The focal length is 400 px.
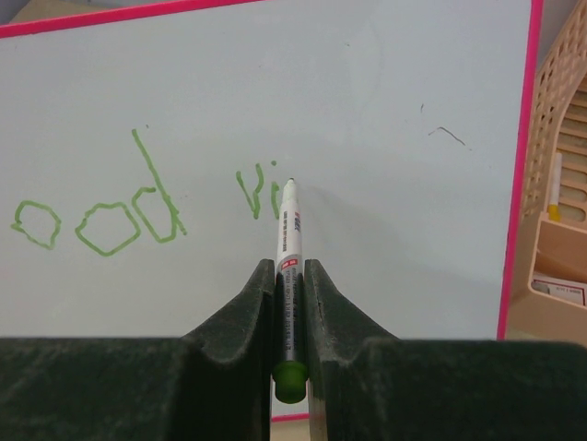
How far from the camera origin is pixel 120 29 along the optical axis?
0.207 meters

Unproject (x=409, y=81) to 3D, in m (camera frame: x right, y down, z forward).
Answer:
(0.063, -0.075, 0.218)

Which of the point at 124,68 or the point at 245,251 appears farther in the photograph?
the point at 245,251

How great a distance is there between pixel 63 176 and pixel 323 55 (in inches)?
6.53

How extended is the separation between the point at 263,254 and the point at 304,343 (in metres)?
0.149

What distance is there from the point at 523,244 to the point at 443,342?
0.336 m

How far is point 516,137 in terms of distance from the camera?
9.06 inches

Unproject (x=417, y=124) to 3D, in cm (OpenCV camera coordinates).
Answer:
(7.0, -5.4, 22.6)

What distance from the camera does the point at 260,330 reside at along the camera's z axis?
0.283 ft

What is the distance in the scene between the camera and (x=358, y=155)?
0.233 meters

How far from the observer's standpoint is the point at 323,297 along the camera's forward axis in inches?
4.08

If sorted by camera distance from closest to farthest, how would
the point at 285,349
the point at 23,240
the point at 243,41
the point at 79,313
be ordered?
1. the point at 285,349
2. the point at 243,41
3. the point at 23,240
4. the point at 79,313

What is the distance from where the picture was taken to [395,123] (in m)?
0.226

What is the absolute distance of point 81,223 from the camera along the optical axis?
24.8 centimetres

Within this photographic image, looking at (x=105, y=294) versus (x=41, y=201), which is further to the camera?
(x=105, y=294)

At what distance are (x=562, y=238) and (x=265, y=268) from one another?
0.294m

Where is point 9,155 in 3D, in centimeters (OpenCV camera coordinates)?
(-16.5, -3.8, 23.1)

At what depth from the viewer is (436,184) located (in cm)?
24.0

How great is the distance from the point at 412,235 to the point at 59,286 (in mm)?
233

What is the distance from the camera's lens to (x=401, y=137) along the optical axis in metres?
0.229

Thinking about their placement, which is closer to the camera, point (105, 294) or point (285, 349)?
point (285, 349)

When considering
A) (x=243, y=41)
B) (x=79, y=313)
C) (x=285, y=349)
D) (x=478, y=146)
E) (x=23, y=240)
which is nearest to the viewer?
(x=285, y=349)

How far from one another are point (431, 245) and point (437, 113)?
0.082 meters
